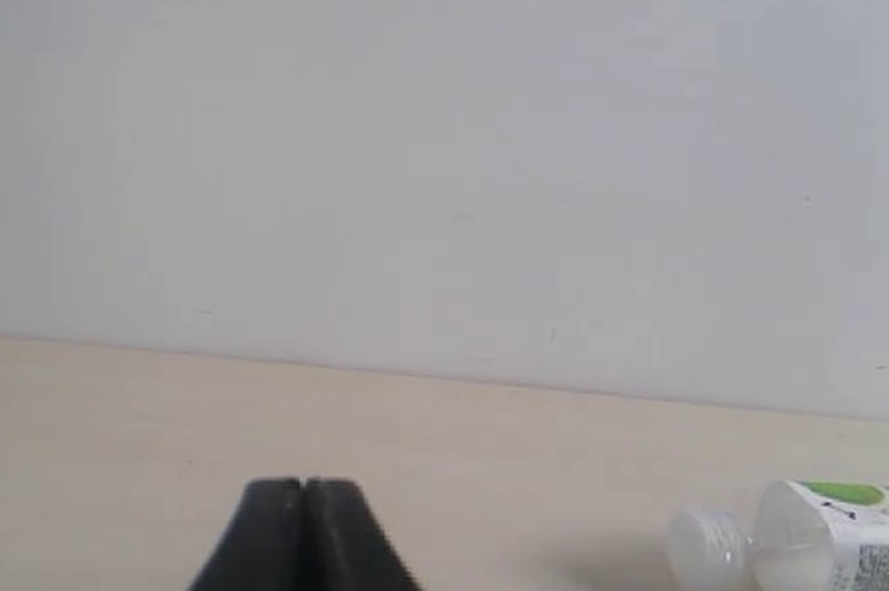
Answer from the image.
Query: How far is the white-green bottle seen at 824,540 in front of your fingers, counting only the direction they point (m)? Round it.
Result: 0.30 m.
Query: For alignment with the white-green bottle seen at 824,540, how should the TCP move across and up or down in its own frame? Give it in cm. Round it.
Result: Right: 25 cm, down: 21 cm.
